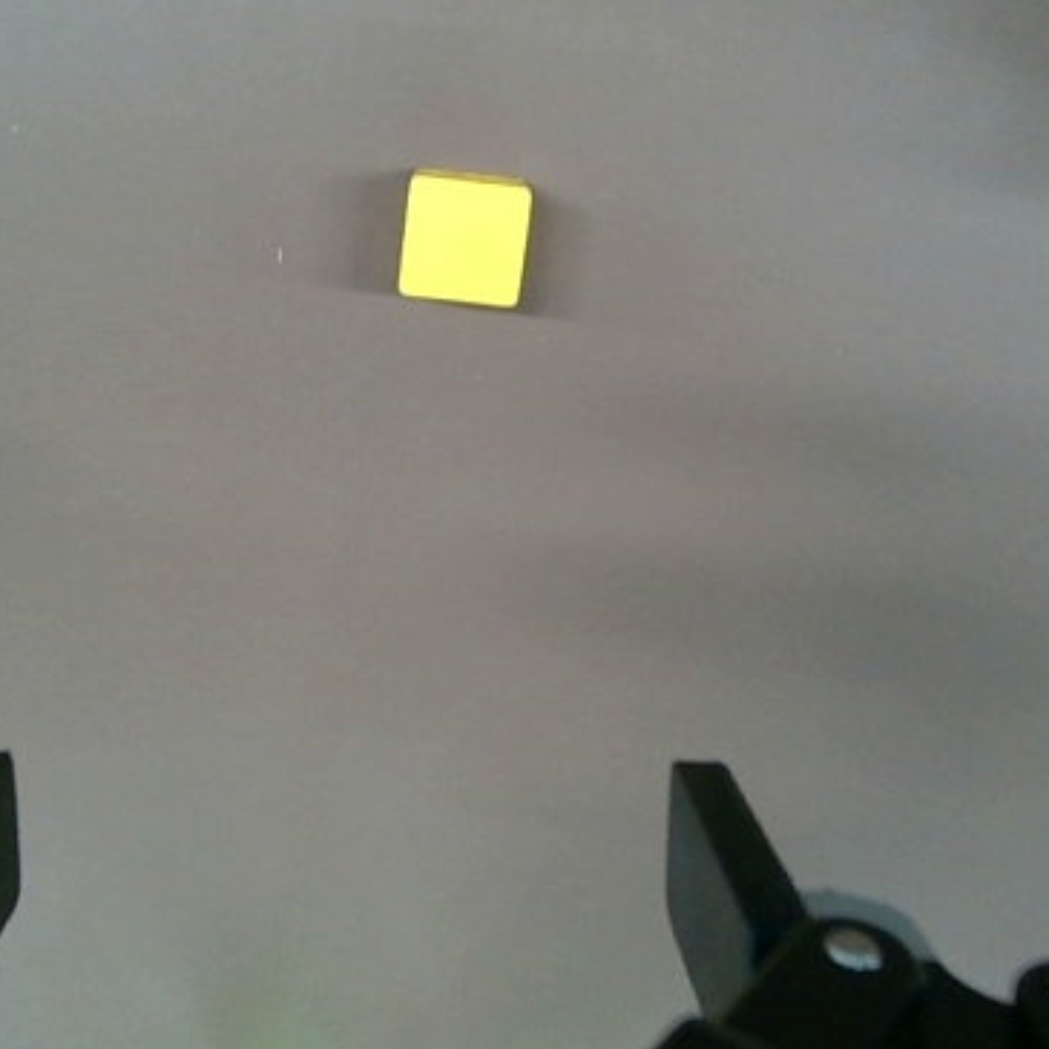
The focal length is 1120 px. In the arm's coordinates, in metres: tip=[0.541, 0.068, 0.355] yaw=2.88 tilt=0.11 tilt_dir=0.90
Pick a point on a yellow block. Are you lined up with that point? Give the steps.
Yellow block: pixel (467, 219)
Going straight down, the gripper lands at: (431, 341)
Error right in the picture ≈ 0.016 m
Error up in the picture ≈ 0.059 m
Picture right, in the arm's axes = (cos(yaw), sin(yaw)) = (cos(2.88), sin(2.88)) = (-0.966, 0.259)
Picture up, in the arm's axes = (-sin(yaw), cos(yaw)) = (-0.259, -0.966)
Move = error right × picture right + error up × picture up = 0.016 × (-0.966, 0.259) + 0.059 × (-0.259, -0.966) = (-0.031, -0.053) m
New position = tip + move = (0.541, 0.068) + (-0.031, -0.053) = (0.510, 0.015) m
Length of the move = √((-0.031)² + (-0.053)²) = 0.061 m
Lined up (within 0.02 m)? 0.061 ≥ 0.02, so no
